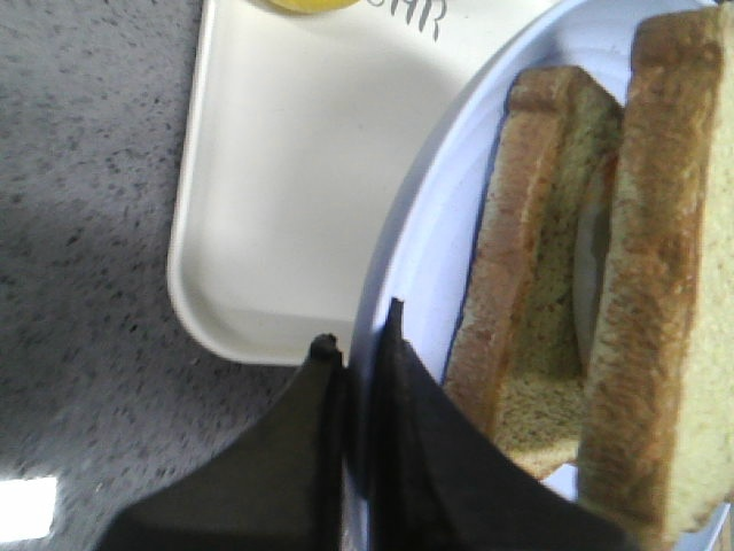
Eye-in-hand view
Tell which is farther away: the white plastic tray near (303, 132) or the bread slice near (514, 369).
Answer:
The white plastic tray.
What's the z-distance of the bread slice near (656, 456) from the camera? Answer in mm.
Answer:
114mm.
